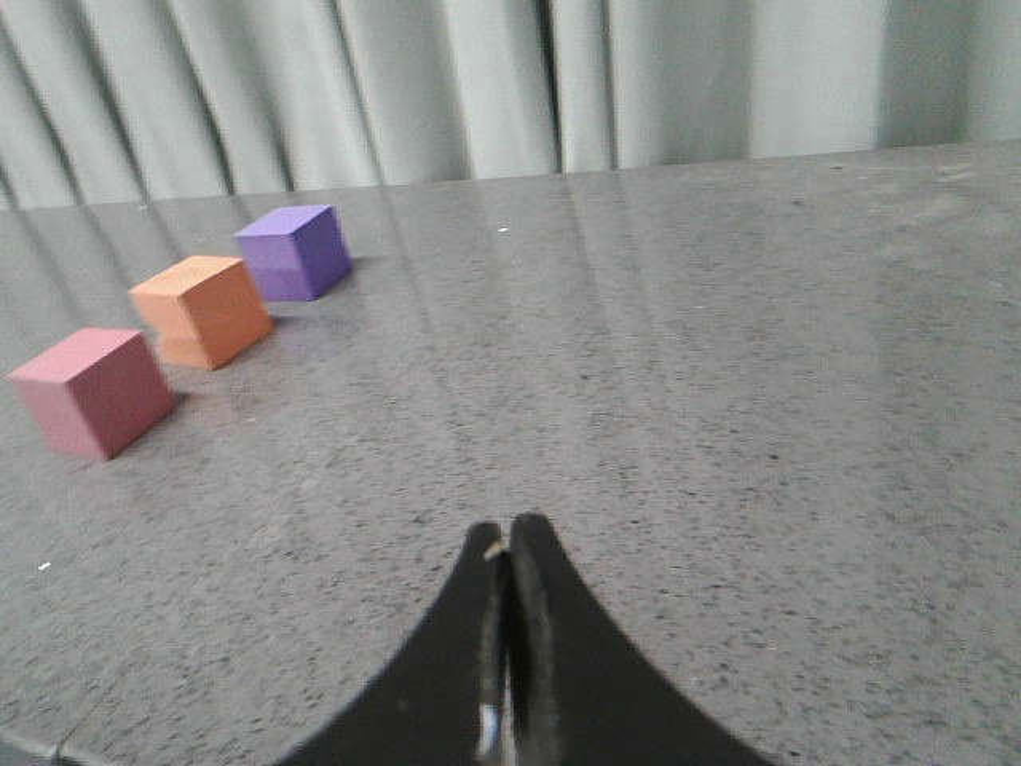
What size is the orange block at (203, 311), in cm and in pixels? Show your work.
Actual span ≈ 8.0 cm
Opposite edges: (178, 264), (228, 359)
Apparent span = √((228 - 178)² + (359 - 264)²) = 107 px
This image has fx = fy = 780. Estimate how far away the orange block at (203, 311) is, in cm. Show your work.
Depth = focal length × actual span / apparent span = 780 × 8.0 / 107 = 58.3 cm
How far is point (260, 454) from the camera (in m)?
0.462
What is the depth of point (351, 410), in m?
0.480
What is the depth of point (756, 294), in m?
0.495
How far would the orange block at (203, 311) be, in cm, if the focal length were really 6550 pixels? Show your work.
Depth = focal length × actual span / apparent span = 6550 × 8.0 / 107 = 489.7 cm
